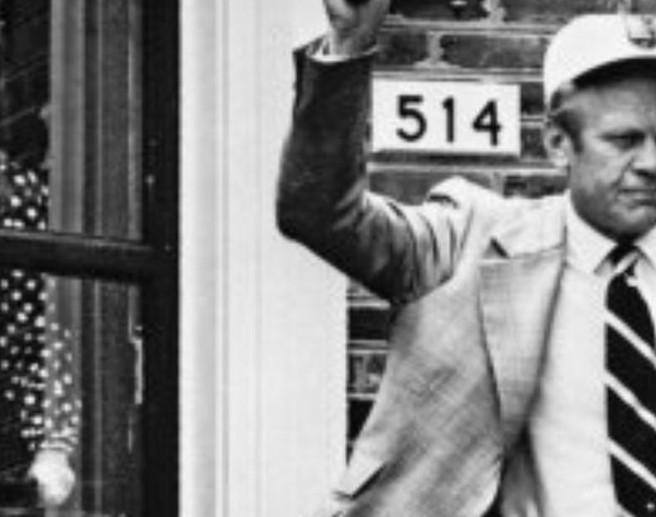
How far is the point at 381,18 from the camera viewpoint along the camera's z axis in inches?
327

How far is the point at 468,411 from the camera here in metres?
8.86

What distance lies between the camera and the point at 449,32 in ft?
34.4

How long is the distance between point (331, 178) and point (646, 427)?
81cm

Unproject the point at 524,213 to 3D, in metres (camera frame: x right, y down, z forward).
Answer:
(0.35, -0.08, 9.07)

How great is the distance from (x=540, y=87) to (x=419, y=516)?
6.14 feet

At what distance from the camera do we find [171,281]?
34.3ft

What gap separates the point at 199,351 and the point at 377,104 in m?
0.63

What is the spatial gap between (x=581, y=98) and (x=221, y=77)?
1657 millimetres

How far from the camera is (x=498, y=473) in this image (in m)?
8.85

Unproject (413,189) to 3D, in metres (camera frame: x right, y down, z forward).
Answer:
(0.18, -0.14, 10.45)

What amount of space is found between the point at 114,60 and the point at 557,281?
1.79m

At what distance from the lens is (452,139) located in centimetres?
1049

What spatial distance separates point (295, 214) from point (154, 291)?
6.53ft

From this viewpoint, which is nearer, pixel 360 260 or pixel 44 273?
pixel 360 260

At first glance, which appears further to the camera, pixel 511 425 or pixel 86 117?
pixel 86 117

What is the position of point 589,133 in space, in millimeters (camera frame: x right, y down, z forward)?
(460, -218, 8906)

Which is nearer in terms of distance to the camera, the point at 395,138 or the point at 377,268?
the point at 377,268

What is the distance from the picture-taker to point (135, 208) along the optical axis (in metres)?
10.4

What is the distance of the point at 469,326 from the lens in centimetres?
892

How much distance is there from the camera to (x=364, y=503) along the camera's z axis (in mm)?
8877
